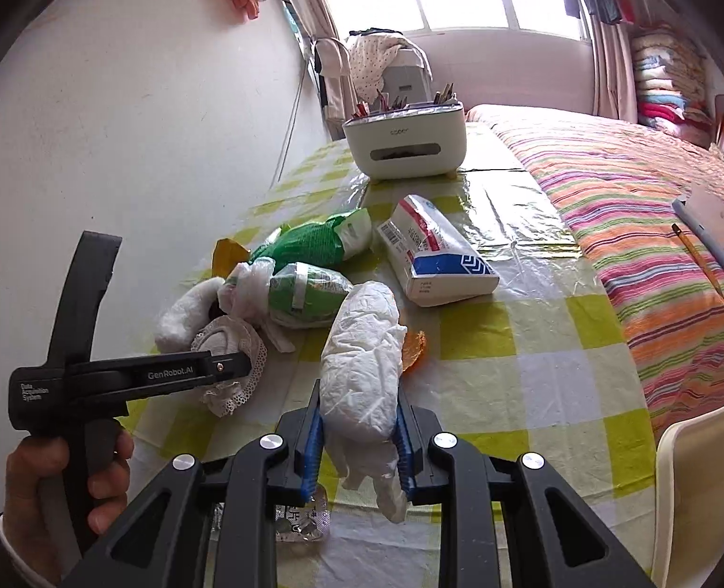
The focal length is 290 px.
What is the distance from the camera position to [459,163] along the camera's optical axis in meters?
0.43

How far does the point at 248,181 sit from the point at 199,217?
0.854 ft

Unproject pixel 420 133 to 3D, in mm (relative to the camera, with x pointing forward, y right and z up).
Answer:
(390, 89, 244)

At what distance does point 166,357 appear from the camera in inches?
4.87

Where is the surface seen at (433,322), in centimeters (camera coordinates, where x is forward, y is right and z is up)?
(22.6, 5.7, -2.3)

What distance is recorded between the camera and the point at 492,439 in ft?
0.47

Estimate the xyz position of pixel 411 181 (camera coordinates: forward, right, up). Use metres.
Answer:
(0.464, 0.084, 0.191)

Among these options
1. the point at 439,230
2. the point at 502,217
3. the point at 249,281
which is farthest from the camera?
the point at 502,217

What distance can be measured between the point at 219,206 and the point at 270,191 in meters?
0.23

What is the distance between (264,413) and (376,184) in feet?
1.39

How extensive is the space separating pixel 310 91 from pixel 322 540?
1.69 m

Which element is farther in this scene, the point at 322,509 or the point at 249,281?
the point at 249,281

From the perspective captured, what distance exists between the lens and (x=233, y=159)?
80.1 cm

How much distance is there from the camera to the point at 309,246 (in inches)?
10.50

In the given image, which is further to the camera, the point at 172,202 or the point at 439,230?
the point at 172,202

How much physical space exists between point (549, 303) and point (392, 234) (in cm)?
16.7

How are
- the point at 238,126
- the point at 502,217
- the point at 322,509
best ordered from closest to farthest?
the point at 322,509 < the point at 502,217 < the point at 238,126

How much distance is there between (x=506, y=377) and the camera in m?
0.17

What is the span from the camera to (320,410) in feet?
0.31

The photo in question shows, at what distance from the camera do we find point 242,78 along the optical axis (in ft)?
2.57

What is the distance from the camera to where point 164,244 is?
57.8 cm

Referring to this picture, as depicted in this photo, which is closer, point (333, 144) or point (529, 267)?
point (529, 267)

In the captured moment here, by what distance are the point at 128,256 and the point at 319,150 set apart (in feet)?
2.15
